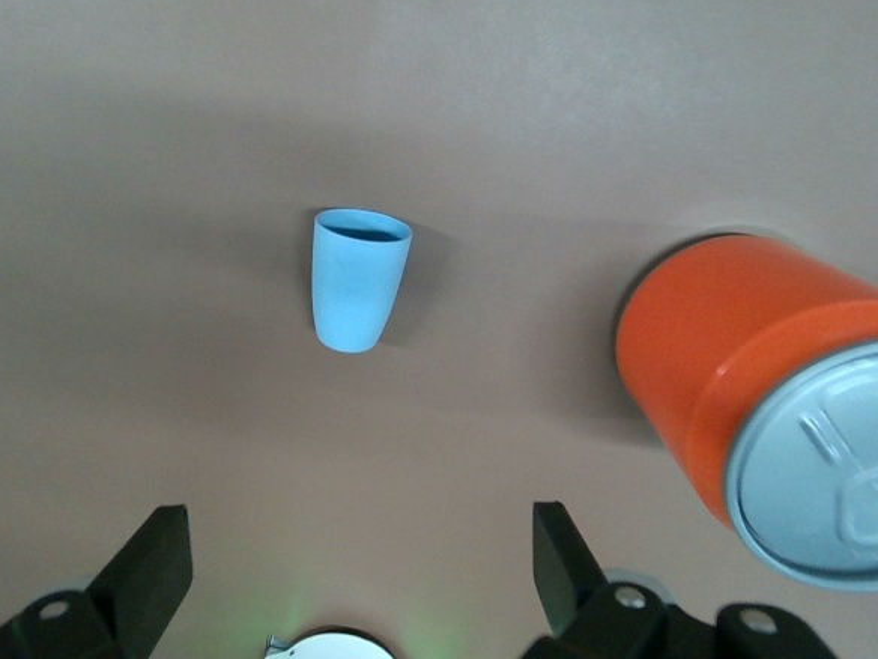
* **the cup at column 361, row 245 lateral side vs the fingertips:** Left.
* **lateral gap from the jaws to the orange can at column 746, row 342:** 22 cm right.
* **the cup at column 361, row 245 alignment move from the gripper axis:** 2 cm left; 7 cm up.
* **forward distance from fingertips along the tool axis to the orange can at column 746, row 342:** 18 cm.
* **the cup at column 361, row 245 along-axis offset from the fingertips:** 29 cm.
